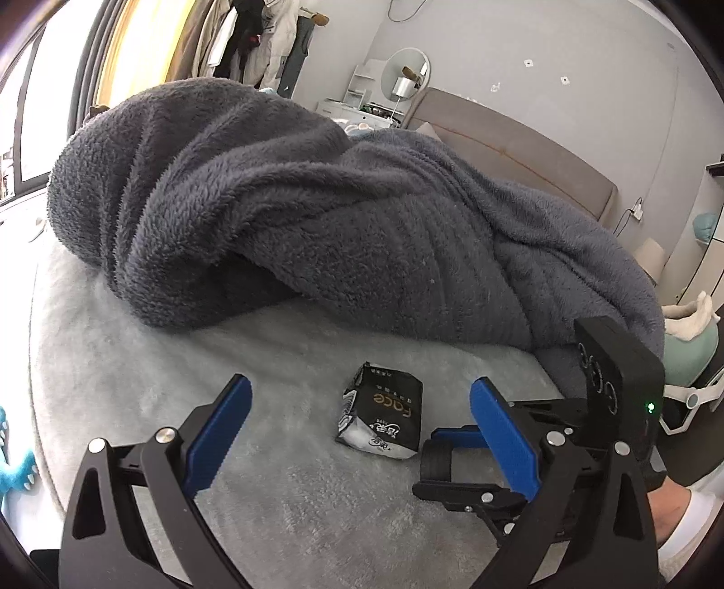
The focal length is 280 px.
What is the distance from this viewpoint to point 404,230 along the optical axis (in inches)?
9.27

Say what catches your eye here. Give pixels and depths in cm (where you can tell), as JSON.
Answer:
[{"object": "bulky dark grey blanket", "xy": [317, 204], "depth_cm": 17.8}, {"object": "black tissue packet", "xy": [385, 417], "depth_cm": 18.0}, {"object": "blue toy", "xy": [15, 478]}, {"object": "light grey fleece sheet", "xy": [294, 490], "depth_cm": 13.0}]

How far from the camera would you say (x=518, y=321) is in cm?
32.1

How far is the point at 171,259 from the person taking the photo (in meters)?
0.14

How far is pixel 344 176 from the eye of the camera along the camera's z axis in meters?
0.19

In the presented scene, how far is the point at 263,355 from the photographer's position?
0.688 feet

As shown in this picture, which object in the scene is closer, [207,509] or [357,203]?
[207,509]

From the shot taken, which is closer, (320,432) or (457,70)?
(320,432)

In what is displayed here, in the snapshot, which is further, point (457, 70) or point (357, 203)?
point (457, 70)

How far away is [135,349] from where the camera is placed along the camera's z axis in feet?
0.52

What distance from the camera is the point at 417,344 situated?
290mm

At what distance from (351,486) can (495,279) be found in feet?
0.89

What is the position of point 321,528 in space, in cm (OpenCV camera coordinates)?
(-2.1, 12.6, 11.4)

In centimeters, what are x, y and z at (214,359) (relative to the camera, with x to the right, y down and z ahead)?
(-10.9, 4.5, 18.6)

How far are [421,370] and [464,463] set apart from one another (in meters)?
0.10

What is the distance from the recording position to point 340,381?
21.7cm

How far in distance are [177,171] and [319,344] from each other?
18.2 centimetres

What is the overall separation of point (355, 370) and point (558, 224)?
33.2cm
